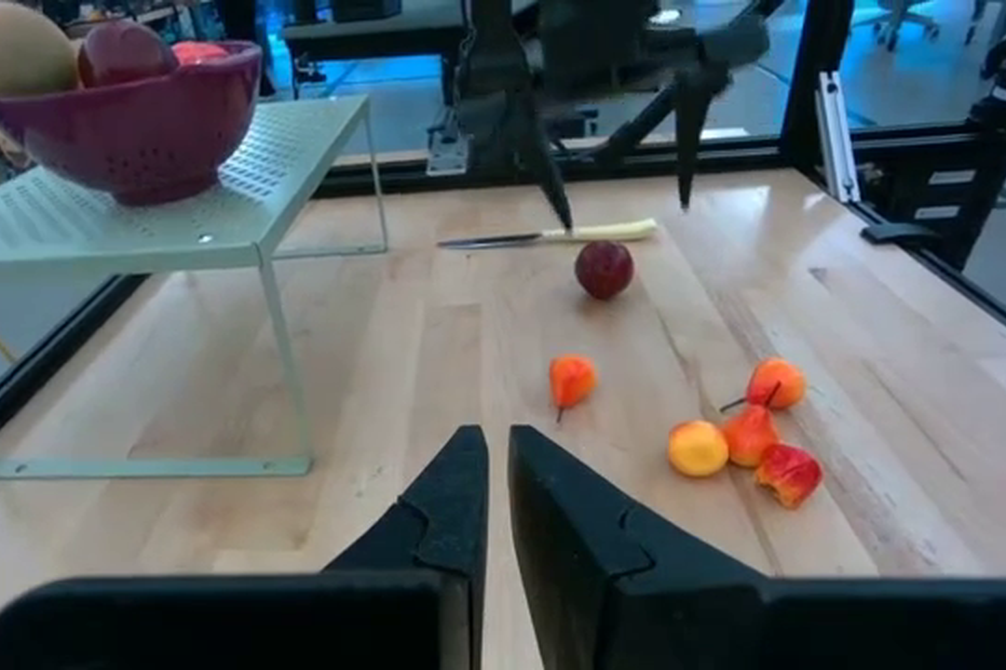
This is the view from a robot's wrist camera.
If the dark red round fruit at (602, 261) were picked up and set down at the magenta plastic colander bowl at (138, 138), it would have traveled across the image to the left.
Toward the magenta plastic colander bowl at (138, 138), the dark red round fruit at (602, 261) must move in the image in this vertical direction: up.
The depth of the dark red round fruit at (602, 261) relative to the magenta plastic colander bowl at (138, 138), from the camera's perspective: farther.
